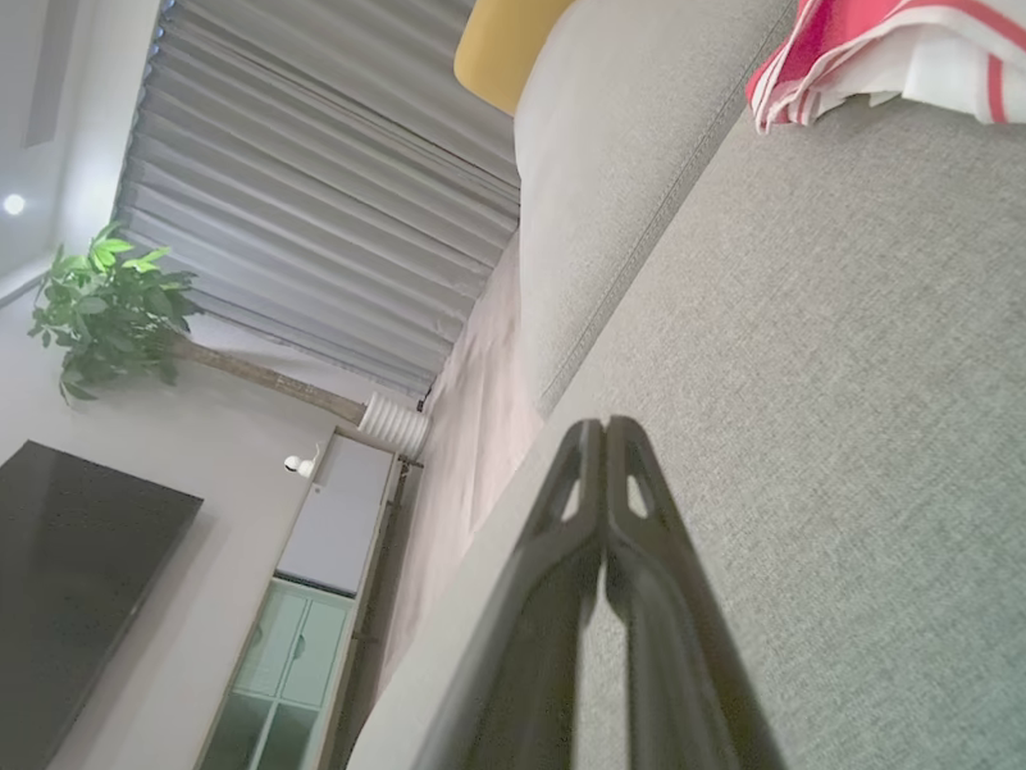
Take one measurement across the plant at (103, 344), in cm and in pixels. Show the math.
True span: about 80.0 cm
Opposite edges: (86, 400), (134, 246)
Apparent span = sqrt((134 - 86)^2 + (400 - 246)^2) = 161 px
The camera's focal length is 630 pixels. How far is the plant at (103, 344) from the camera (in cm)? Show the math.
Distance from the camera = focal length * true span / apparent span = 630 * 80.0 / 161 = 313.0 cm
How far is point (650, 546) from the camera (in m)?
0.07
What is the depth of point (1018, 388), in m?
0.15
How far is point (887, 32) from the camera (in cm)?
19.3
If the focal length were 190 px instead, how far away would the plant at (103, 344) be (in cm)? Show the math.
Distance from the camera = focal length * true span / apparent span = 190 * 80.0 / 161 = 94.4 cm
